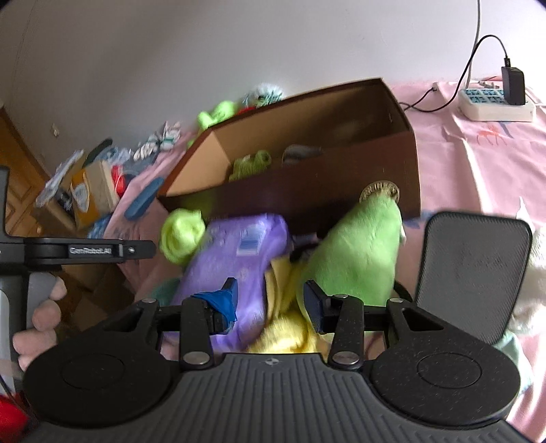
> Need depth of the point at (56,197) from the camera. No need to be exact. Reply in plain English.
0.76 m.
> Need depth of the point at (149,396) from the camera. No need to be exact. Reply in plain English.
0.04 m.
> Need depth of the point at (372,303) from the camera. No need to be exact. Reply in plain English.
0.17 m.
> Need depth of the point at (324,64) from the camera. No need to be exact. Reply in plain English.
0.56 m.
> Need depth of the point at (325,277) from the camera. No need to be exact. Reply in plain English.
0.18 m.
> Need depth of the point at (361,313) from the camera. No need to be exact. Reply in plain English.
0.08 m.
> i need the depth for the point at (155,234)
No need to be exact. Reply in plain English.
Estimated at 0.50 m.
